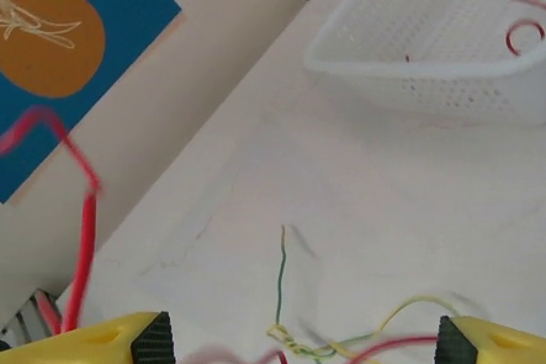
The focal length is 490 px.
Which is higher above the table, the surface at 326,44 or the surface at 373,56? the surface at 326,44
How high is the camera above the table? about 32.1 cm
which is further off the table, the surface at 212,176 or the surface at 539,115 the surface at 539,115
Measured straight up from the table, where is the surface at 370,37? about 6.1 cm
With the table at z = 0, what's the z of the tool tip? about 24.7 cm
